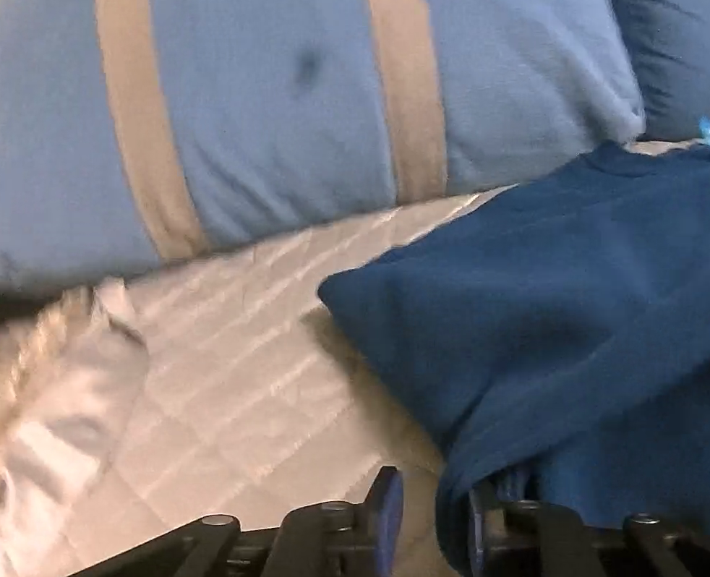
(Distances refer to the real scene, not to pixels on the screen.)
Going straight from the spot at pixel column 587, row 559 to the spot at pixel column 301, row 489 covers 165 millimeters.
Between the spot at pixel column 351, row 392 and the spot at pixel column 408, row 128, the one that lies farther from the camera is the spot at pixel column 408, row 128.
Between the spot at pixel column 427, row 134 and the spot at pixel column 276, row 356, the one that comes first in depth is the spot at pixel column 276, row 356.
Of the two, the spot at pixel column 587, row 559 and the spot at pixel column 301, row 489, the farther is the spot at pixel column 301, row 489.
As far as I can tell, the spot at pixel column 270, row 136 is 384 millimeters from the camera.
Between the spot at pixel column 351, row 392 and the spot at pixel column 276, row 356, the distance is 65 millimeters.
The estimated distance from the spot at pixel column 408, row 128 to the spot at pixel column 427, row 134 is 15 millimeters.
